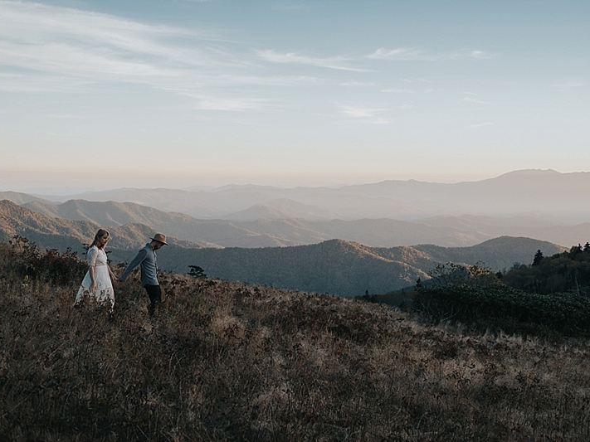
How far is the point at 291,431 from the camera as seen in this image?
430 centimetres

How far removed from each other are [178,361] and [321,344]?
9.81 feet

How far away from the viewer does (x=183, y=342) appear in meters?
6.43

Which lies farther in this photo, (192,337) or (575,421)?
(192,337)

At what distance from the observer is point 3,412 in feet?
12.3

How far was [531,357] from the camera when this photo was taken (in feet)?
33.7

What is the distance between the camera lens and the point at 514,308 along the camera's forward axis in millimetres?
16013

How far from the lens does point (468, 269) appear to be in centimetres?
3378

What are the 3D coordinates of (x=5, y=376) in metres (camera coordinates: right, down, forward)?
(-2.75, 1.47, 4.18)

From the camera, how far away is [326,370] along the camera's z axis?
643 centimetres

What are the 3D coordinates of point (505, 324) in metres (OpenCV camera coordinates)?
(7.00, 3.46, 15.06)

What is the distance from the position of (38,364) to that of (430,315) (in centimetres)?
1418

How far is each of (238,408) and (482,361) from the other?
6174mm

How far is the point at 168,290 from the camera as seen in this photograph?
989 cm

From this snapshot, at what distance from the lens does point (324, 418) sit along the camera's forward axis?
4.77 m

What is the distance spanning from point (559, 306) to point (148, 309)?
14.3m

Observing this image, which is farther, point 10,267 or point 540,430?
point 10,267

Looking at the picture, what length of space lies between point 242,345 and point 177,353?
1.11 m

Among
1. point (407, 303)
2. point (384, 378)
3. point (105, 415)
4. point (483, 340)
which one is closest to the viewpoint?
point (105, 415)

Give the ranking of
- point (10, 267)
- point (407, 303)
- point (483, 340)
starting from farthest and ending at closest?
point (407, 303), point (483, 340), point (10, 267)

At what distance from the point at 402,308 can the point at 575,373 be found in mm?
9872

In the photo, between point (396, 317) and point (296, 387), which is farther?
point (396, 317)

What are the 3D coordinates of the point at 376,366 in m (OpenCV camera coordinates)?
(1.28, 2.29, 7.10)
